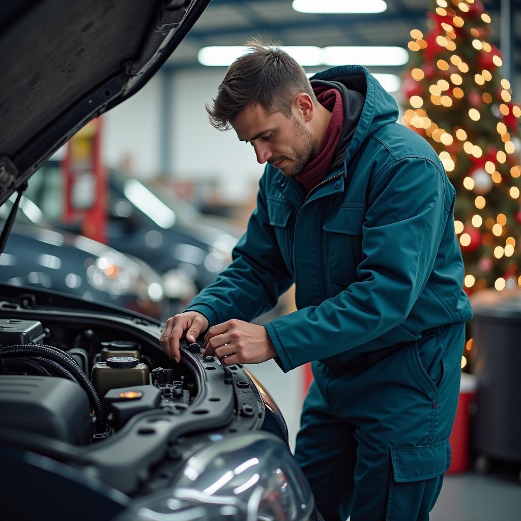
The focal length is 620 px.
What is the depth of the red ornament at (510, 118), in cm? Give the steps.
Opposite edges: (511, 103), (511, 131)
Real size ≈ 17.8 cm
Size in the image = 131 − 103 = 28 px
Depth = focal length × real size / size in the image = 620 × 17.8 / 28 = 394.1 cm
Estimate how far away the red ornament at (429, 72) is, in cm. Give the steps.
Opposite edges: (430, 64), (430, 79)
Real size ≈ 9.2 cm
Size in the image = 79 − 64 = 15 px
Depth = focal length × real size / size in the image = 620 × 9.2 / 15 = 380.3 cm
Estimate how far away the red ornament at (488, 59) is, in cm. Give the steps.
Opposite edges: (477, 59), (501, 60)
Real size ≈ 15.5 cm
Size in the image = √((501 − 477)² + (60 − 59)²) = 24 px
Depth = focal length × real size / size in the image = 620 × 15.5 / 24 = 400.4 cm
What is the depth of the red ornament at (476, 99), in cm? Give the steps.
Opposite edges: (475, 90), (475, 106)
Real size ≈ 10.0 cm
Size in the image = 106 − 90 = 16 px
Depth = focal length × real size / size in the image = 620 × 10.0 / 16 = 387.5 cm
